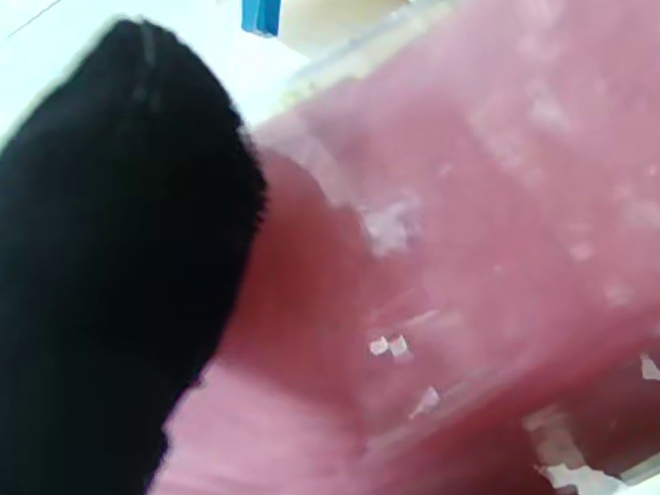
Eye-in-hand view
Q: Point (211, 42) or point (419, 330): which one is nearer the camera?
A: point (419, 330)
Q: Point (510, 275) or point (185, 13): which one is nearer the camera?
A: point (510, 275)
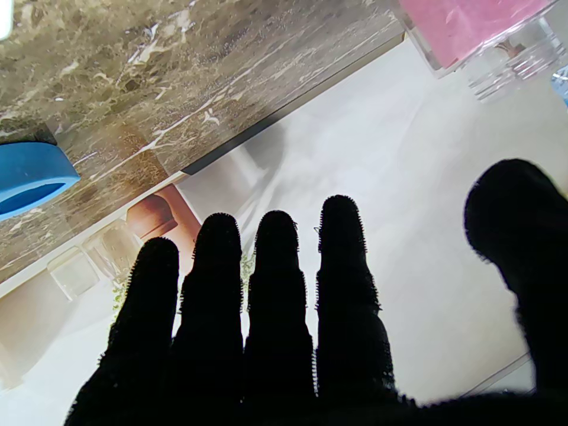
Q: Point (133, 198) or point (326, 194): which one is nearer the camera?
A: point (133, 198)
Q: Point (43, 243) or point (321, 134): which one is nearer the camera?
A: point (43, 243)
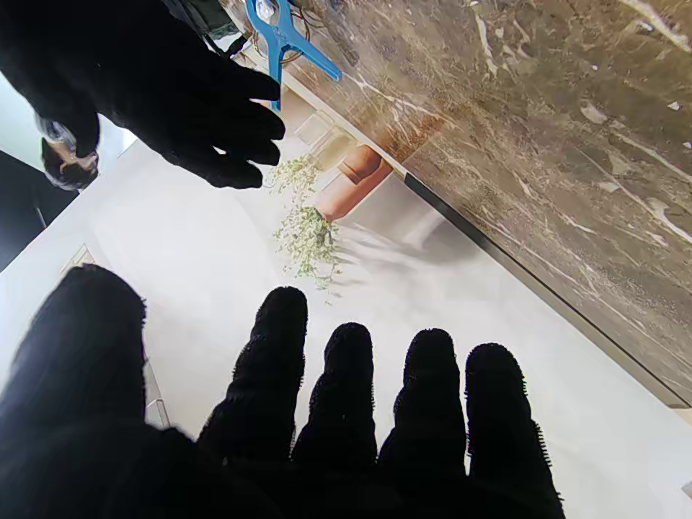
Q: Point (554, 352) or point (595, 294): which one is nearer the camera?
A: point (595, 294)
Q: Point (608, 403) or point (3, 254): which one is nearer the camera?
A: point (608, 403)
